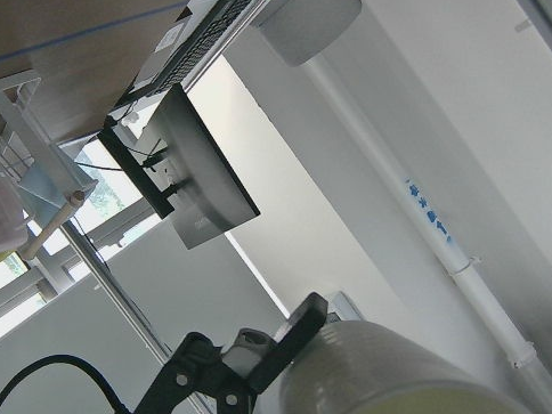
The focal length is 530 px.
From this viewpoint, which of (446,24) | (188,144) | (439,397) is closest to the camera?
(439,397)

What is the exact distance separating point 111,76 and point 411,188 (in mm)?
1994

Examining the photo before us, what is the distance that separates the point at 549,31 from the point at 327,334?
0.46m

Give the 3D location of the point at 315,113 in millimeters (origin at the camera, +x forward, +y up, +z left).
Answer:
(2592, 457, -191)

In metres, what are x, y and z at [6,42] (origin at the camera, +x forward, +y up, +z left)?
(0.553, 0.176, 0.289)

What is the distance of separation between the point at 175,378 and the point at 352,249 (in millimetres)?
2397

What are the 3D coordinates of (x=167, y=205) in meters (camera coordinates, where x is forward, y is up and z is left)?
(1.256, 0.003, 0.260)

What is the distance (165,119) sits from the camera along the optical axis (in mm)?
1143

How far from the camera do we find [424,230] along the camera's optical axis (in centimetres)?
265.5

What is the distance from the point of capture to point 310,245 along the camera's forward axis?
9.046 feet

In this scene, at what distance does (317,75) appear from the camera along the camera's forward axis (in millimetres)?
2581

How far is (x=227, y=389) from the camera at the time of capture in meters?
0.20

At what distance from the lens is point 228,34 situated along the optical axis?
152.9 cm

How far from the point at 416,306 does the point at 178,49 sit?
1.76m

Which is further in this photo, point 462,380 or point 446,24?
point 446,24

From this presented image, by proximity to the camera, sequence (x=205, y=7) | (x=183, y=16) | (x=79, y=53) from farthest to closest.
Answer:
1. (x=205, y=7)
2. (x=183, y=16)
3. (x=79, y=53)

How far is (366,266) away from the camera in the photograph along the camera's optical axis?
256.1cm

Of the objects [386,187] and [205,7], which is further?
[386,187]

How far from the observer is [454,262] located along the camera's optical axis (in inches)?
104.27

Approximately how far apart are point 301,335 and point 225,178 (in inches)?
35.58

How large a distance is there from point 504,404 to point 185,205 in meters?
1.15

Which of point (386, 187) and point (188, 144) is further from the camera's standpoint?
point (386, 187)

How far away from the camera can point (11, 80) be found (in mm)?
625
